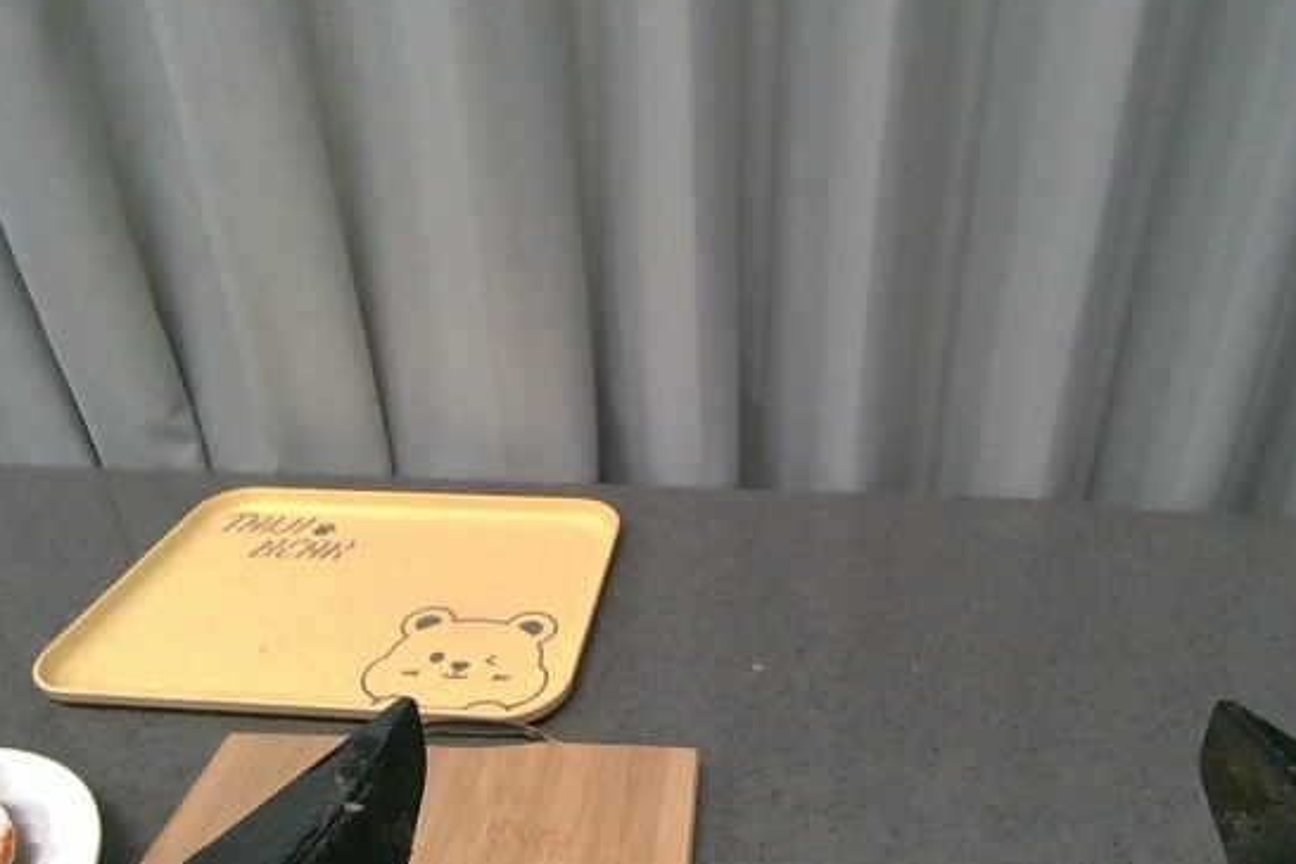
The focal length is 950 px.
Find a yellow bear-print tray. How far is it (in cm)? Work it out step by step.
Location: (290, 601)
Opposite edges: (103, 593), (592, 612)
Apparent span = sqrt((592 - 103)^2 + (612 - 593)^2) = 489 px
Actual span ≈ 30.7 cm
Depth = focal length * actual span / apparent span = 950 * 30.7 / 489 = 59.6 cm
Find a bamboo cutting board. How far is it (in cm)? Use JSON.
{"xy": [575, 822], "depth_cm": 42.7}
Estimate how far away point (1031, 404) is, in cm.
69.0
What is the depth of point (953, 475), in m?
0.752
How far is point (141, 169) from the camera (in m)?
0.645
